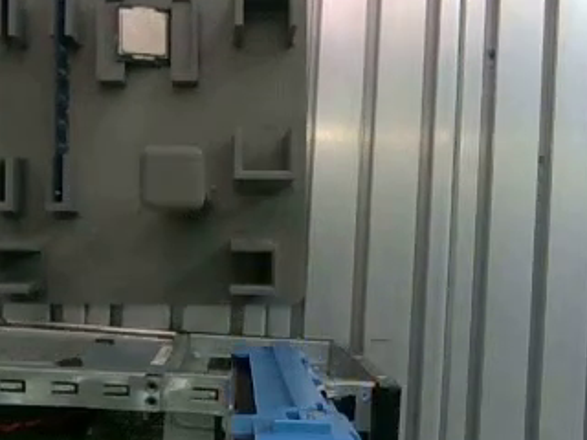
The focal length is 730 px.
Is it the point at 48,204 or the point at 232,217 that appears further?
the point at 232,217

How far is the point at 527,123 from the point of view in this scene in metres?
0.500

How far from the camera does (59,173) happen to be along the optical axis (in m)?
0.446

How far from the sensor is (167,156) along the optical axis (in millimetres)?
335

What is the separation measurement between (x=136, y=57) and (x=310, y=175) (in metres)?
0.136

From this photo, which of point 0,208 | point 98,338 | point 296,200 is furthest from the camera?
point 296,200

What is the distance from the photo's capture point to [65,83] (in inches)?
18.21

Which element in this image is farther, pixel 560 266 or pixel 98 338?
pixel 560 266

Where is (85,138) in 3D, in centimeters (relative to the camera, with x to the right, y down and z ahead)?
(-13.6, -5.3, 46.8)

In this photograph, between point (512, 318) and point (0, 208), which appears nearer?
point (0, 208)

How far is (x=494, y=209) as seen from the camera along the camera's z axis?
1.625ft

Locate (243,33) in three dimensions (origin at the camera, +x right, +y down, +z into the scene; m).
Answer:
(-0.033, -0.119, 0.468)

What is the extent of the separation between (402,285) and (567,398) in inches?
5.28

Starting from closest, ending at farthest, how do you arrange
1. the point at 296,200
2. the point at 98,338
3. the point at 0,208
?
1. the point at 98,338
2. the point at 0,208
3. the point at 296,200

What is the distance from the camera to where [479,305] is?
494 millimetres

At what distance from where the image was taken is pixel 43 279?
1.504ft

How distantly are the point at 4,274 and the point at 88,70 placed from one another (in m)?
0.142

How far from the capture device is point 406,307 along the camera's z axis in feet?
1.600

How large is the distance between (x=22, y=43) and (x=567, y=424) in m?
0.440

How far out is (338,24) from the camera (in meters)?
0.494

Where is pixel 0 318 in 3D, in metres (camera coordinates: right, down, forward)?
(-0.192, 0.064, 0.464)

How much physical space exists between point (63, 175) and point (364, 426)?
9.73 inches

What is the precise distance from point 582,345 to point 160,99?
32.3cm
